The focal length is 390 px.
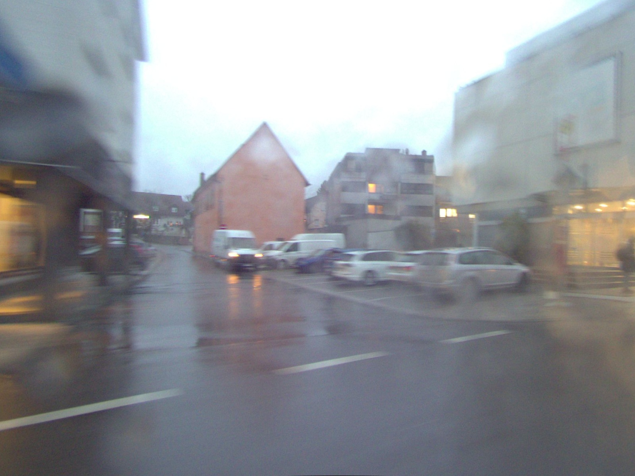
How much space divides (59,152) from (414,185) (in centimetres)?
4752

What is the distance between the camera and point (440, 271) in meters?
11.4

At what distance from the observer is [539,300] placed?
9941 millimetres

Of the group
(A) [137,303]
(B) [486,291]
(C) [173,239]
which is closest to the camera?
(A) [137,303]

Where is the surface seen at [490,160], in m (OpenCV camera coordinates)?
(10.30, -4.41, 22.69)

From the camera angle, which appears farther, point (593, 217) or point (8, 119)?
point (593, 217)

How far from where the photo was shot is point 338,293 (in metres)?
13.4

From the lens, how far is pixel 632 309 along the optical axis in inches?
363

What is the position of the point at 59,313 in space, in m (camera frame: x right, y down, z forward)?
(-5.28, 1.49, 8.35)

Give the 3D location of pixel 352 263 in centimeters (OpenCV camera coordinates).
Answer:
(147, 102, 1617)

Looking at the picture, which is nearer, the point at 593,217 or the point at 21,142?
the point at 21,142

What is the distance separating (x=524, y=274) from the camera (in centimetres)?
1286

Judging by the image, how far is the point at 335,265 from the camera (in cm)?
1716

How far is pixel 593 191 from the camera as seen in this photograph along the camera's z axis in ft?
57.1

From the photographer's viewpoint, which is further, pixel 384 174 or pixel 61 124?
pixel 384 174

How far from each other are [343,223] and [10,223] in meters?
32.0

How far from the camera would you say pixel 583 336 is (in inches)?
646

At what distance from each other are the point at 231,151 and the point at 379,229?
49.1ft

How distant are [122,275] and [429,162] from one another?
4495 centimetres

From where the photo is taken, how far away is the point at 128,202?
53.9 feet

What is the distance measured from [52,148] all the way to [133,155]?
1023cm

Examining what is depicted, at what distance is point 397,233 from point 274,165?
14483 mm

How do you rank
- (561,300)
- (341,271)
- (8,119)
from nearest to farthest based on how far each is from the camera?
(8,119)
(561,300)
(341,271)
